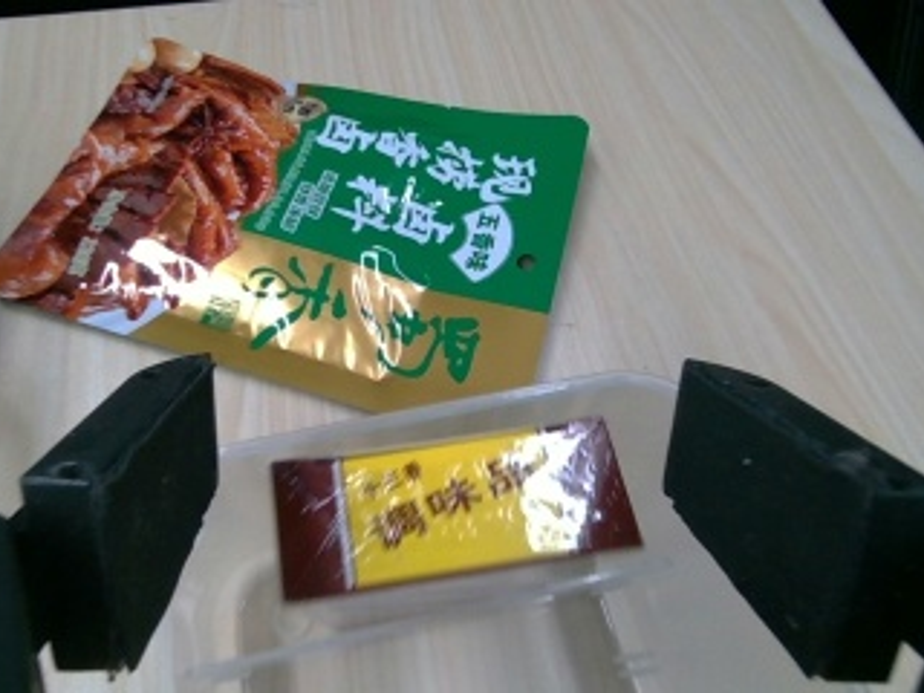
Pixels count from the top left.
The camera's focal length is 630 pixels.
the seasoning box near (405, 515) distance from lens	4.0 inches
